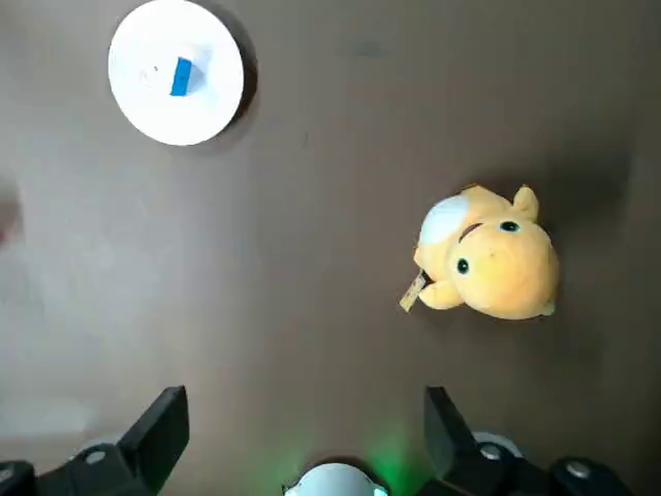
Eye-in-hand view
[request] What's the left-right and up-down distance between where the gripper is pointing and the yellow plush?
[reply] right by 159 millimetres / up by 19 millimetres
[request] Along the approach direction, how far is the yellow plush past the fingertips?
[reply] approx. 237 millimetres
